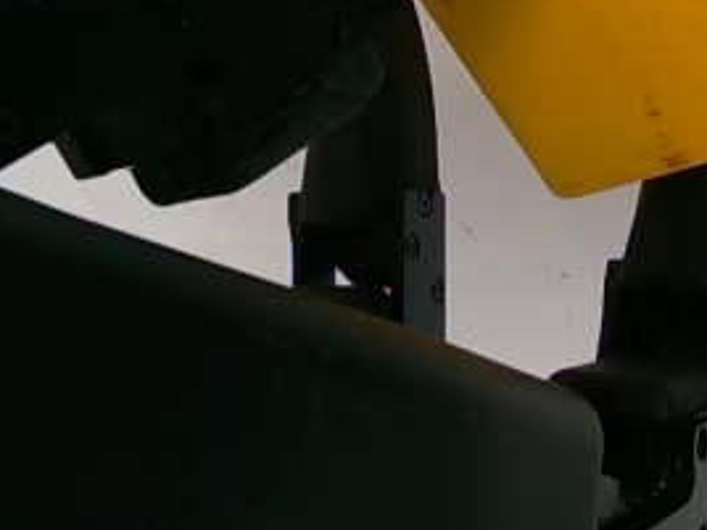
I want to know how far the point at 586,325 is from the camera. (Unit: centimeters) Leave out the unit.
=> 34.7
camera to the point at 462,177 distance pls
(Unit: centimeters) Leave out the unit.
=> 31.1
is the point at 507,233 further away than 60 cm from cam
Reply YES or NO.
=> NO
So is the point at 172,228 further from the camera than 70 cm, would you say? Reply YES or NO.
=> NO
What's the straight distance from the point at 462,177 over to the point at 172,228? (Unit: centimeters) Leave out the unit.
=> 10.2
